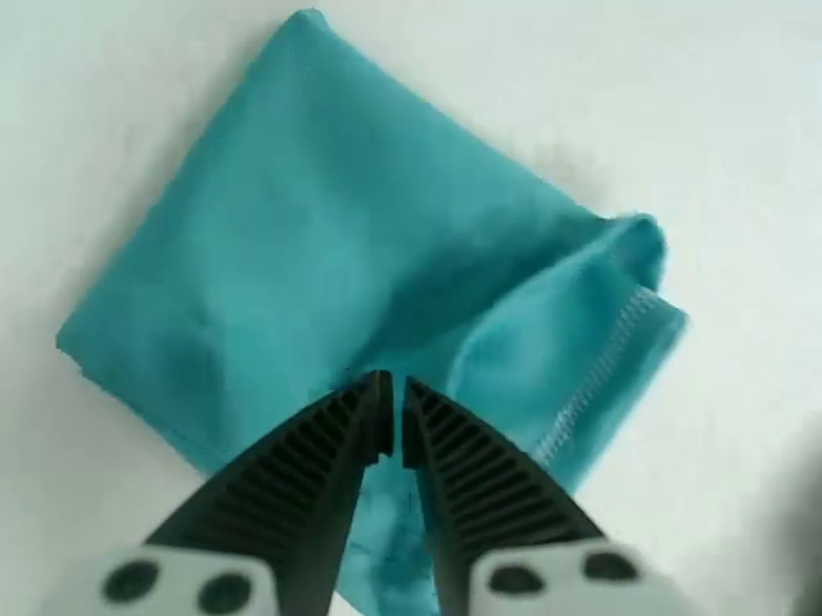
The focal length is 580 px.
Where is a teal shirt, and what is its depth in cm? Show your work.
Position in the image: (297, 257)
Edges: (175, 173), (596, 460)
Span in the image = sqrt((596 - 175)^2 + (460 - 173)^2) = 510 px
Physical span ≈ 17.9 cm
Distance from the camera = focal length * physical span / span in the image = 580 * 17.9 / 510 = 20.4 cm
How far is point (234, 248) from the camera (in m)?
0.200
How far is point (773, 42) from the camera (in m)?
0.236
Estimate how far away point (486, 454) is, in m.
0.102
